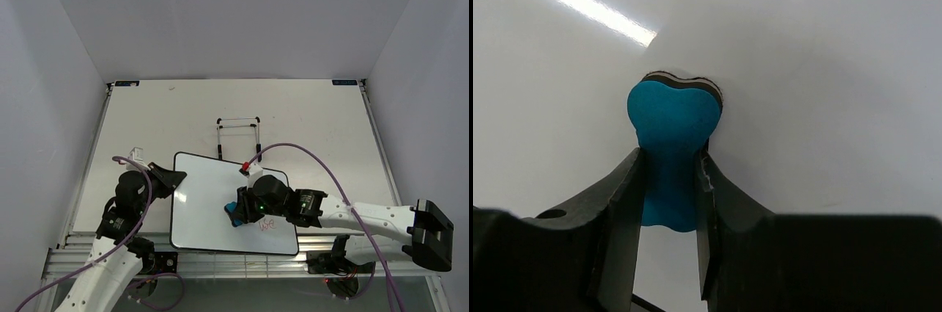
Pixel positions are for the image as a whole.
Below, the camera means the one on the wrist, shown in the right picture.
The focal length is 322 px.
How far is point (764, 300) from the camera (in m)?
0.040
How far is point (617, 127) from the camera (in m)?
0.163
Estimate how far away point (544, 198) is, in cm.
18.5
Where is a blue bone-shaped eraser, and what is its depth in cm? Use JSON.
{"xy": [671, 116], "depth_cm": 12.9}
